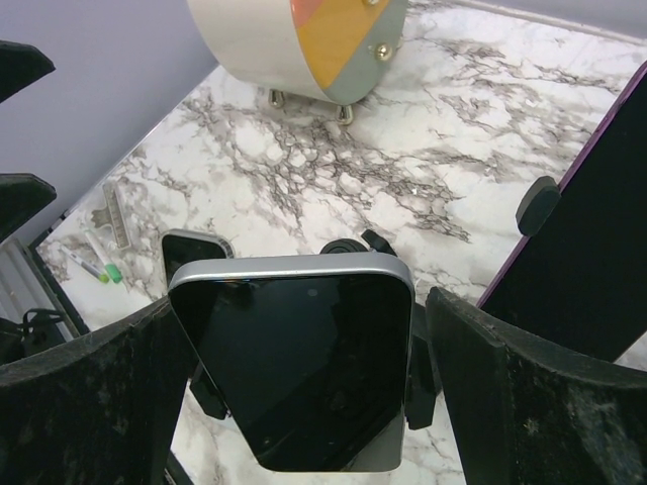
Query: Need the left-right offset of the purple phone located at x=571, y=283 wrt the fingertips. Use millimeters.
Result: 122 millimeters right to line up with the purple phone located at x=571, y=283.
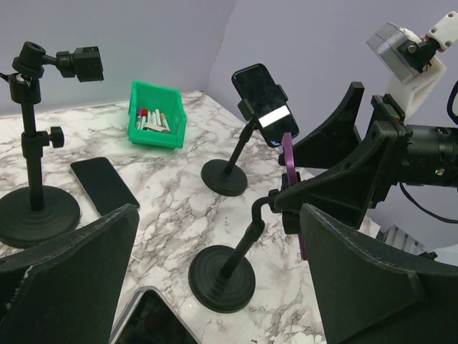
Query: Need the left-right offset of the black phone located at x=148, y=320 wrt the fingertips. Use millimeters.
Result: 61 millimeters left to line up with the black phone located at x=148, y=320.
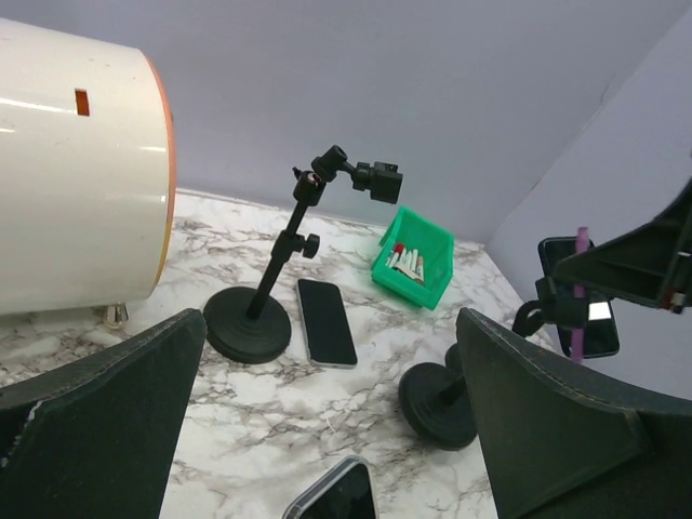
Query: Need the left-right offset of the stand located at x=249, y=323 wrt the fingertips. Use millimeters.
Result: 115 millimeters left to line up with the stand located at x=249, y=323.
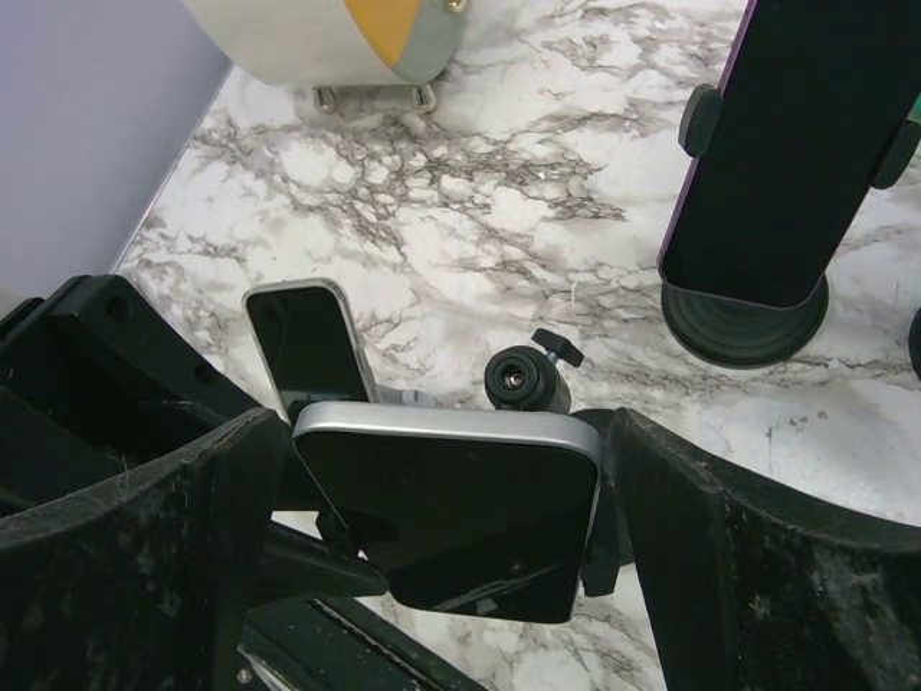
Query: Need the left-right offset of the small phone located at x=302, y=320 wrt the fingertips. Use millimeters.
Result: 97 millimeters left to line up with the small phone located at x=302, y=320.
